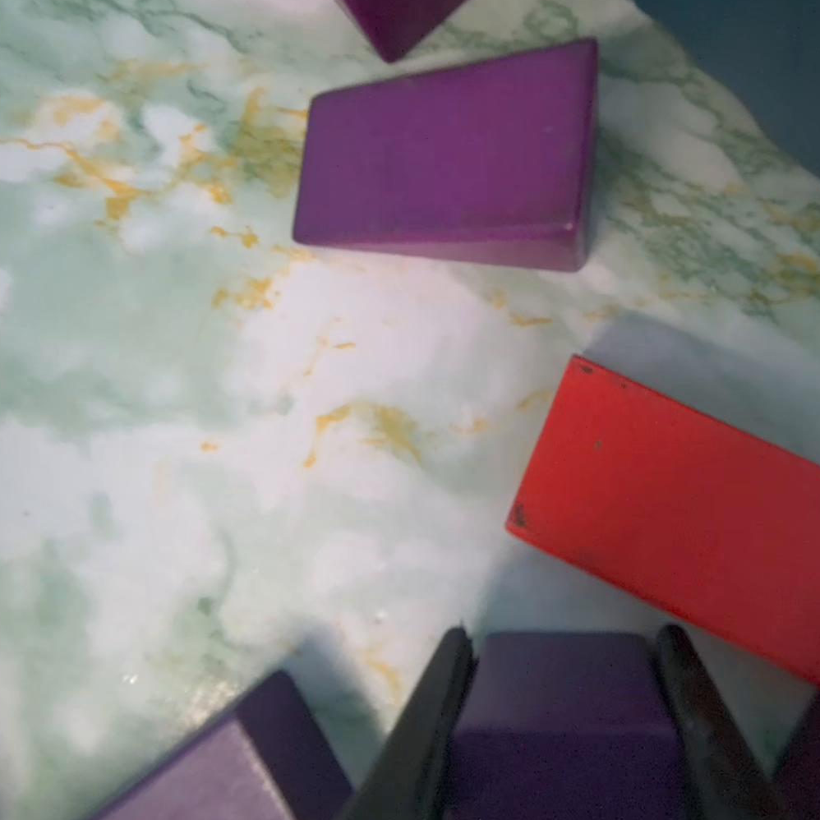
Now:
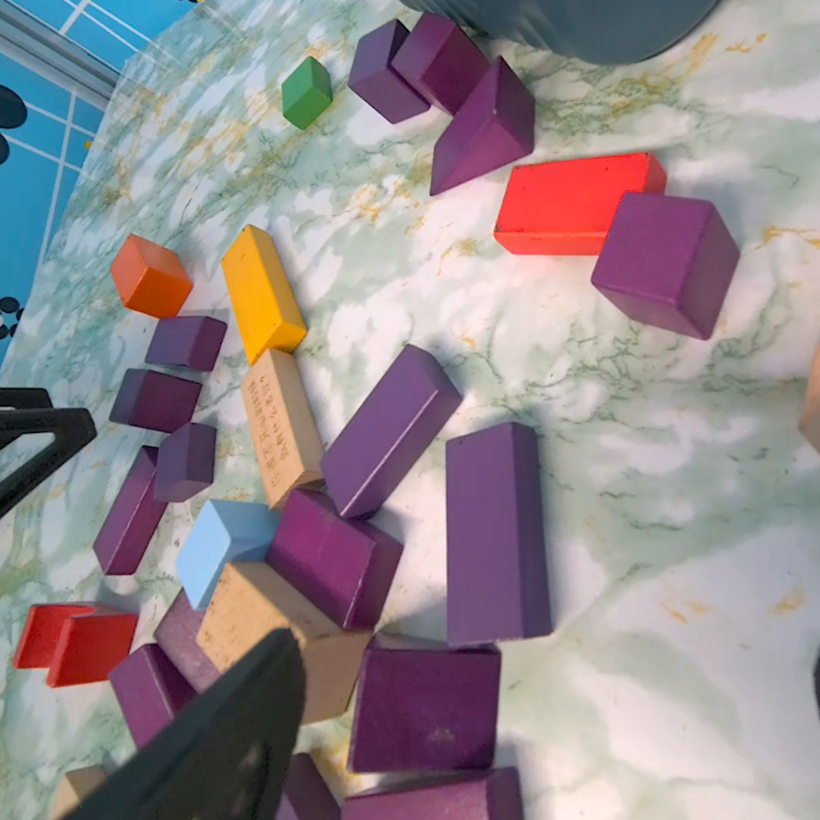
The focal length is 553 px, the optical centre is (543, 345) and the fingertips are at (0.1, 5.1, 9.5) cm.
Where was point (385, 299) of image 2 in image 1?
[150, 462]
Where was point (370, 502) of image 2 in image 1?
out of view
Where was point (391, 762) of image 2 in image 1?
out of view
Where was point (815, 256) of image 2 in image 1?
out of view
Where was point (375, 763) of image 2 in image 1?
out of view
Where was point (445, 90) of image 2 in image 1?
out of view
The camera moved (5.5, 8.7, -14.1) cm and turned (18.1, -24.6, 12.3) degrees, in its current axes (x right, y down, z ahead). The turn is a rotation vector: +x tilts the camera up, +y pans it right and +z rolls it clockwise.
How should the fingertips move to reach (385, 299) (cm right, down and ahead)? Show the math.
Match in image 1: (150, 462)
Lens distortion: small
Without the rotation = (150, 462) rotated by (-18.1, 24.6, -12.3) degrees = (458, 682)
Shift in y = 682 − 299 = 383 px
Pixels from centre = 682 − 345 = 337 px
Depth = (focal length × move down − pixels from centre × move ahead) / shift = (553 × 8.7 − 337 × (-14.1)) / 383 = (4811.1 − (-4751.7)) / 383 = 9562.8 / 383 = 25.0 cm
Right of the camera = (x − centre x) × depth / focal length = (385 − 543) × 25.0 / 553 = -7.1 cm
Down from the camera = (y − centre y) × depth / focal length = (299 − 345) × 25.0 / 553 = -2.1 cm
Offset = (right, down, depth) − fingertips = (-7.1, -2.1, 25.0) − (0.1, 5.1, 9.5) = (-7.2, -7.2, 15.5) cm
Between the fingers? no
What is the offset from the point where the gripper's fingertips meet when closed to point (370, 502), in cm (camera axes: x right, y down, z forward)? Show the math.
Match in image 1: out of view, so can't triangulate
Depth ≈ 20.9 cm
Right of the camera ≈ -6.6 cm
Down from the camera ≈ 5.6 cm
Offset = (right, down, depth) − fingertips = (-6.6, 5.6, 20.9) − (0.1, 5.1, 9.5) = (-6.7, 0.5, 11.4) cm
Between the fingers? no
